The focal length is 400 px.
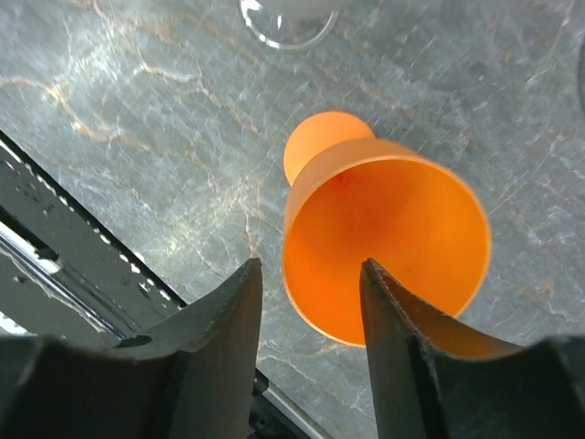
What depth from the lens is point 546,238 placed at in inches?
13.28

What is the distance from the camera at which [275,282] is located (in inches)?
13.53

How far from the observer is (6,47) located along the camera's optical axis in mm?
269

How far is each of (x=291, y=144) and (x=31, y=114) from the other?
18.3cm

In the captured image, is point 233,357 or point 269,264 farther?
point 269,264

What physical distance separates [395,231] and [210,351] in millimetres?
144

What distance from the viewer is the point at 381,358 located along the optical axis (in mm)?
101

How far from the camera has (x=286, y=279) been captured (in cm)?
15.2

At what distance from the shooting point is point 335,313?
0.172m

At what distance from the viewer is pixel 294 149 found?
296 mm

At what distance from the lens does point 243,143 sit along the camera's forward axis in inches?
11.71

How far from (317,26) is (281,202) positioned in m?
0.130

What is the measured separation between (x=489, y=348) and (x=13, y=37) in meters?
0.327

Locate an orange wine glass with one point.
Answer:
(387, 228)

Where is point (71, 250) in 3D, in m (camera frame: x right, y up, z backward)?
(-0.176, -0.024, -0.325)

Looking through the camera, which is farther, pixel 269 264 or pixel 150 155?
pixel 269 264

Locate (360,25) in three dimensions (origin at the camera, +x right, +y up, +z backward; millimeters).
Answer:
(47, 134, -269)

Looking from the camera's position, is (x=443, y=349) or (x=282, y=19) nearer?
(x=443, y=349)
